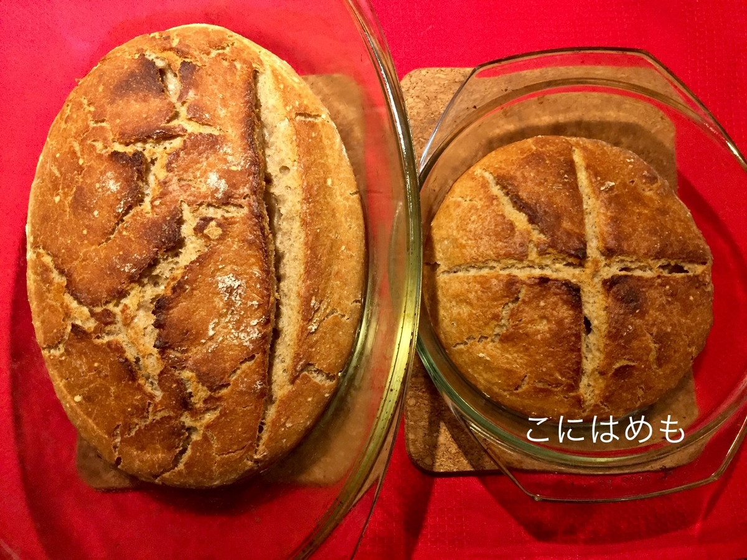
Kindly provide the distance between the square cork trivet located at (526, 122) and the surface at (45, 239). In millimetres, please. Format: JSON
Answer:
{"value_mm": 279}
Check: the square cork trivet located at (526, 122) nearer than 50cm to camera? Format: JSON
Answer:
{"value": true}
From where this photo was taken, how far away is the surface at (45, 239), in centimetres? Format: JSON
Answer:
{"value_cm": 31.3}
